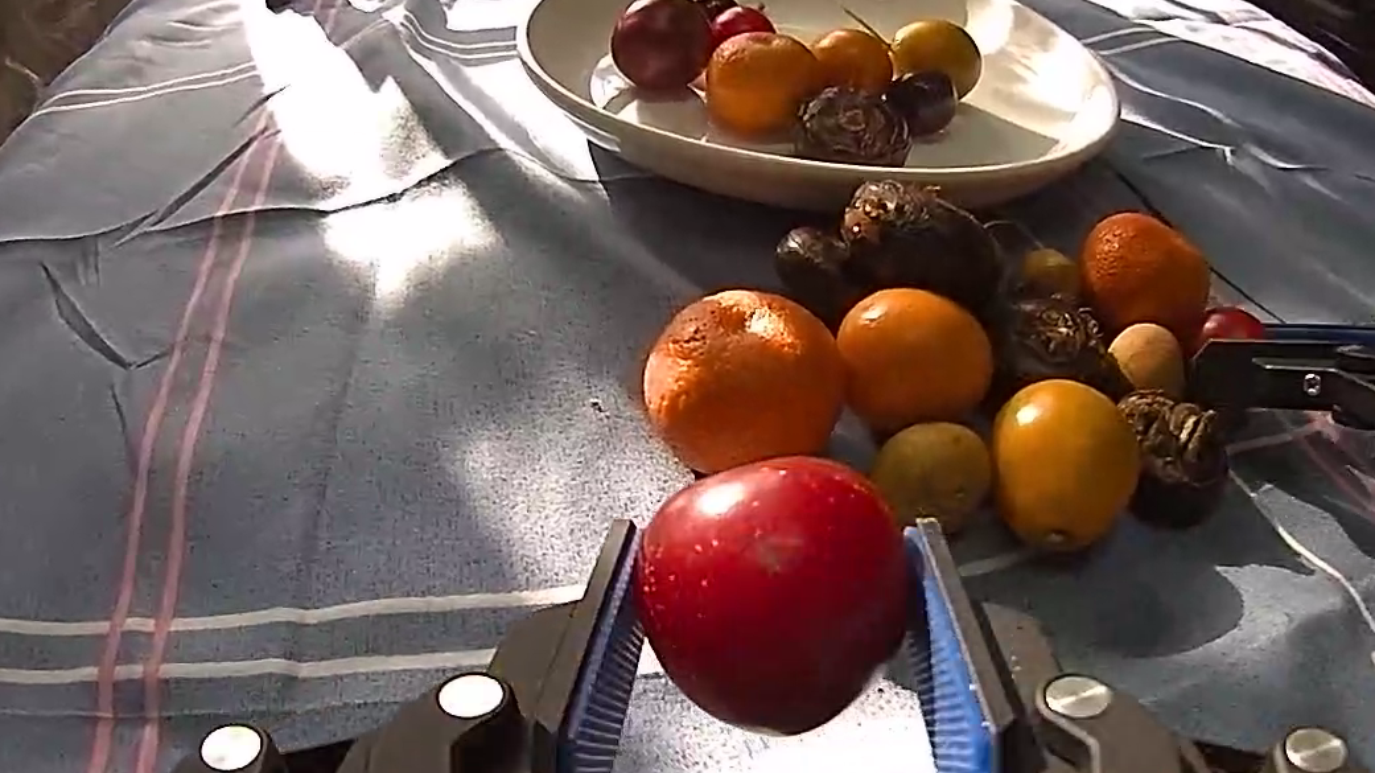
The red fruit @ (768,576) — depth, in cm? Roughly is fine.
10 cm, roughly.
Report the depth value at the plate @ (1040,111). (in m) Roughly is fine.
Its depth is about 0.34 m.
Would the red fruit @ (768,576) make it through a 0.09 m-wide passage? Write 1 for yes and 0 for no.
1
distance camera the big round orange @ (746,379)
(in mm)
Roughly 170 mm.
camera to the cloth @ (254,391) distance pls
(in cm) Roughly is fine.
Somewhere near 19 cm.
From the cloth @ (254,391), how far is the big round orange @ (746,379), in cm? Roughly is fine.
Straight line: 14 cm.
